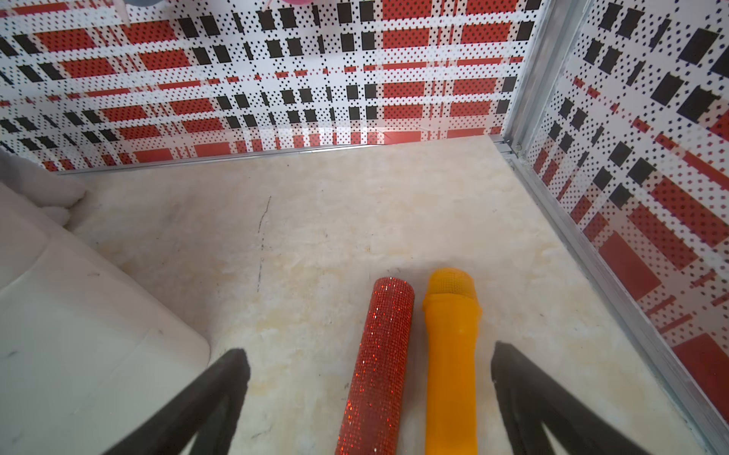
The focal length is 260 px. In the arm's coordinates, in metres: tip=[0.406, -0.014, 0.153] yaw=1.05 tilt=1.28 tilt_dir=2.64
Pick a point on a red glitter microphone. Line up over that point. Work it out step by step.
Red glitter microphone: at (370, 422)
Spot straight below the gripper: (377, 432)
Gap right in the picture: about -0.005 m
Gap up in the picture: about 0.004 m
Picture right, in the arm's axes = (cos(yaw), sin(yaw)) = (cos(1.05), sin(1.05)) = (0.498, 0.867)
Picture up, in the arm's axes = (-sin(yaw), cos(yaw)) = (-0.867, 0.498)
Move = gap right * picture right + gap up * picture up = -0.005 * (0.498, 0.867) + 0.004 * (-0.867, 0.498) = (-0.006, -0.002) m
Target = tip + move = (0.406, -0.014) + (-0.006, -0.002) = (0.400, -0.016) m
Distance to move = sqrt((-0.006)^2 + (-0.002)^2) = 0.006 m
Lined up already (within 0.02 m)? 0.006 < 0.02, so yes
